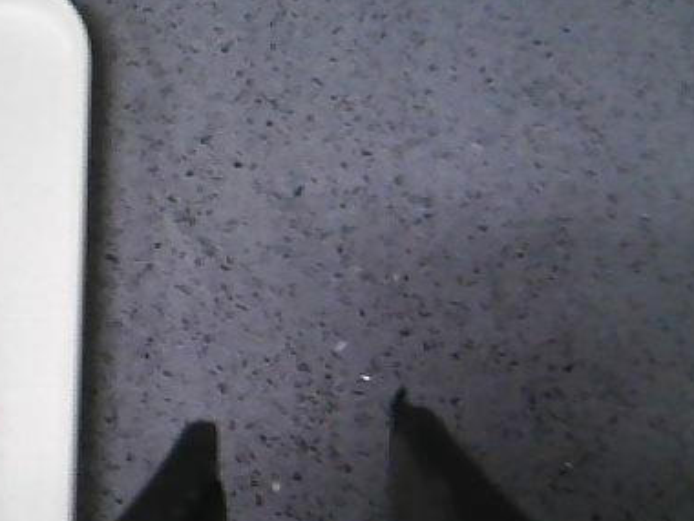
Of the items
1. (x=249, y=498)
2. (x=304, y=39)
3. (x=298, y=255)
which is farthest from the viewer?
(x=304, y=39)

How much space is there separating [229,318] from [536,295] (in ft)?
0.303

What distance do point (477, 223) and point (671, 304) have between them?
2.38 inches

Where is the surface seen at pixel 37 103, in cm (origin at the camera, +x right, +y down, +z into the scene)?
(-10.2, -5.2, 28.9)

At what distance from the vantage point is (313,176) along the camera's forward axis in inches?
11.22

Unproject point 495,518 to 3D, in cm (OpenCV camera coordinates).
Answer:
(1.4, 2.4, 8.8)

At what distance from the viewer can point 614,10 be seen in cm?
30.3

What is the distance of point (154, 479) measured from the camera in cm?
9.6

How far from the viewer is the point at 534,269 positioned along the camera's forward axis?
27.7 centimetres

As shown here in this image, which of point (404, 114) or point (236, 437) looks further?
point (404, 114)

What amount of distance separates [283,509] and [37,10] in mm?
178

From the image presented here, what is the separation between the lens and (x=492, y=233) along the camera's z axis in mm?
280

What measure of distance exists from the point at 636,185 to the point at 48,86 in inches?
7.50

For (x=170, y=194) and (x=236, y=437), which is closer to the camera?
(x=236, y=437)

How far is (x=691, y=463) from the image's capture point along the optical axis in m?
0.260

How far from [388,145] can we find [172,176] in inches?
2.75

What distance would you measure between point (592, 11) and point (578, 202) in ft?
0.223

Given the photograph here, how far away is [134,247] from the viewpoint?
277 mm

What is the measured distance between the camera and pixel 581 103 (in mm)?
293

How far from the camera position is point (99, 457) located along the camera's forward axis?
0.259m

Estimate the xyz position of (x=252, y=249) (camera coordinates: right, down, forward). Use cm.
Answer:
(-2.9, -0.3, 27.7)

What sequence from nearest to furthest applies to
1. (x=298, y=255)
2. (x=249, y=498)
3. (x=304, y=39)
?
1. (x=249, y=498)
2. (x=298, y=255)
3. (x=304, y=39)
